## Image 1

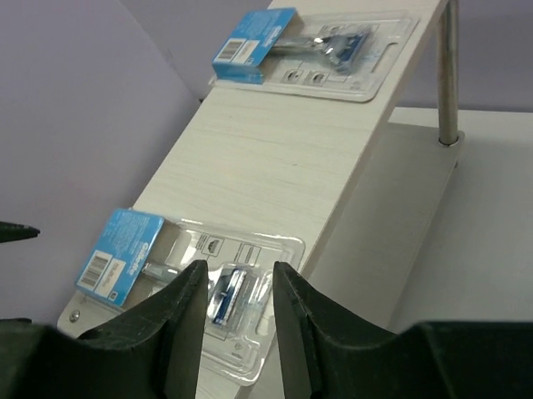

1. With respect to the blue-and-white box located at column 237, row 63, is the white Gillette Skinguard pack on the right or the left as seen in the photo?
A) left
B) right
B
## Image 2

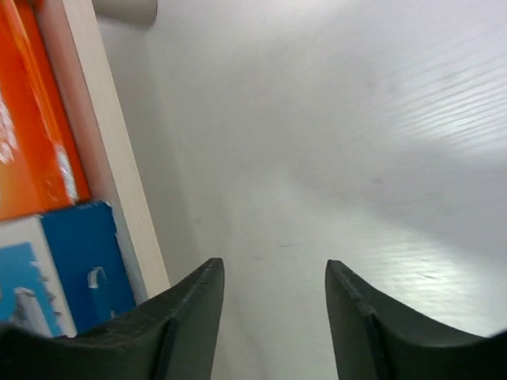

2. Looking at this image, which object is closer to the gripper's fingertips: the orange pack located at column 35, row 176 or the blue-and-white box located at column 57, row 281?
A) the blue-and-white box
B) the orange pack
A
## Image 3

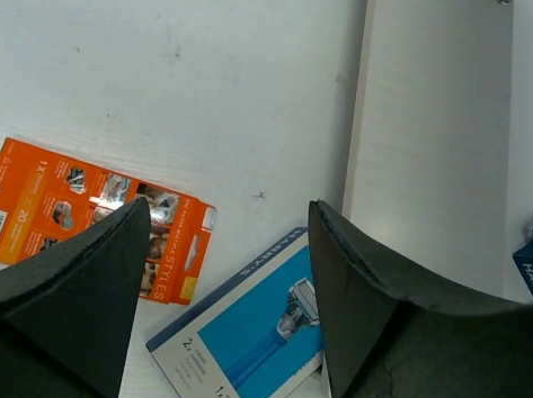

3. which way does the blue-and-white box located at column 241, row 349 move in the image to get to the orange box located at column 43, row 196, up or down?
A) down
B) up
B
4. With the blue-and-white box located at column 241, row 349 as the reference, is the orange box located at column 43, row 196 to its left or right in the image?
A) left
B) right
A
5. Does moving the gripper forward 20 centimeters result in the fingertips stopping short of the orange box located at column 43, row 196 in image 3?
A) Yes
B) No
B
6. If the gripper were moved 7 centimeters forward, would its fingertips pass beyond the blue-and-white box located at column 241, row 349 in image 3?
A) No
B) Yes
B
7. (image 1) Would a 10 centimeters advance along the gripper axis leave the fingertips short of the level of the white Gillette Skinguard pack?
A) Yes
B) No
A
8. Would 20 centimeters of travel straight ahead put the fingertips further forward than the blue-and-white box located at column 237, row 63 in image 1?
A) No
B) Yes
A
